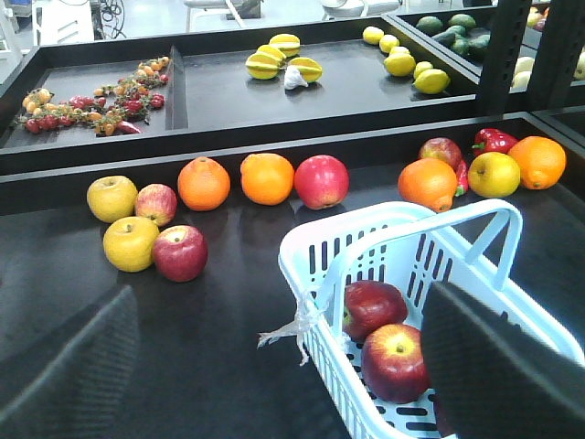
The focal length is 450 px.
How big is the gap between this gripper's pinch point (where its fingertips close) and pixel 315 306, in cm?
30.8

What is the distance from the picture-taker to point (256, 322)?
0.60 metres

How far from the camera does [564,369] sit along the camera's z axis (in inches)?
3.05

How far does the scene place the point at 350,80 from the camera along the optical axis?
50.25 inches

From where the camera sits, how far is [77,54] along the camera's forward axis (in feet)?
4.71

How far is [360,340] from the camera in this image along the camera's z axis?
1.749ft

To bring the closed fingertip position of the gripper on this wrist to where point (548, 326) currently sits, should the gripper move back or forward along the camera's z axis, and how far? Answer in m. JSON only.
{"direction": "forward", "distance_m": 0.280}

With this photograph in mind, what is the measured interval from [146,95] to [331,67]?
54.5 centimetres

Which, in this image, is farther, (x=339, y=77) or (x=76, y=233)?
(x=339, y=77)

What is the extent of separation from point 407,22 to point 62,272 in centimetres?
133.9

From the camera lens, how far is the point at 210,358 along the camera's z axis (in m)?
0.55

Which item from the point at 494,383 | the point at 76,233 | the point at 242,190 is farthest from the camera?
the point at 242,190

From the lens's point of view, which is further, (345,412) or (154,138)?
(154,138)

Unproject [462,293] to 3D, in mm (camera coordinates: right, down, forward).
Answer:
(43, 23, 110)

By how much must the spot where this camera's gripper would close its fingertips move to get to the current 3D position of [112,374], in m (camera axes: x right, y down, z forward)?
(-0.039, 0.009, -0.018)

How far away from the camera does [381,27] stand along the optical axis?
1529mm

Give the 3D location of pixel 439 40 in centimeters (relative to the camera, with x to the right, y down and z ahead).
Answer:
(46.8, -47.9, 137.6)

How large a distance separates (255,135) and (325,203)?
253mm

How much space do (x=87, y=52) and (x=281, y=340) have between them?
1.24 metres

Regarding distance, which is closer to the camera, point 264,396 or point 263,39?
point 264,396

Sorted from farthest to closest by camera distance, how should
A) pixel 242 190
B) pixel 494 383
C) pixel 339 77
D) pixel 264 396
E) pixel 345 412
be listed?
pixel 339 77
pixel 242 190
pixel 264 396
pixel 345 412
pixel 494 383

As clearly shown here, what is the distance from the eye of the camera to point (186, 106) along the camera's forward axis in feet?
3.87

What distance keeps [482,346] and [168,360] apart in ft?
1.72

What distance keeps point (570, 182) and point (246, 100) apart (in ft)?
2.48

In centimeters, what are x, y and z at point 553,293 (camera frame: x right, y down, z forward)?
(36.5, 12.7, 62.0)

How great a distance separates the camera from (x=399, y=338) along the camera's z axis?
1.597 feet

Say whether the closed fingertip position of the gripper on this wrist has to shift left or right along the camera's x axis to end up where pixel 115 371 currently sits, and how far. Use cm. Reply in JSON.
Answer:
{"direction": "left", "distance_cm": 3.9}
